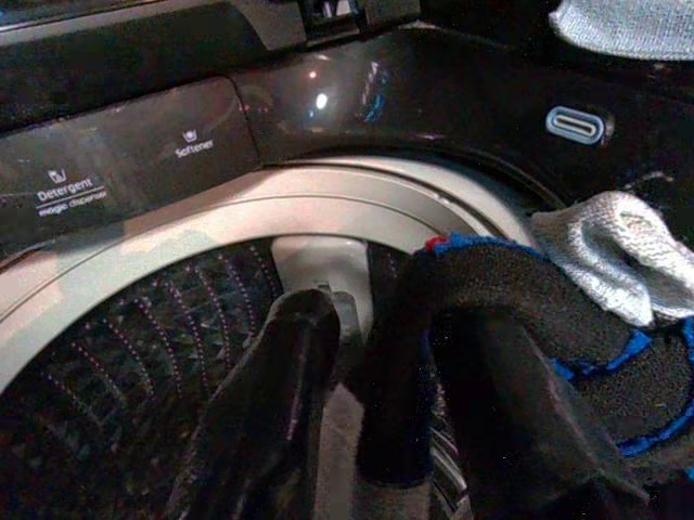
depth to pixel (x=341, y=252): 420 mm
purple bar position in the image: no purple bar in this image
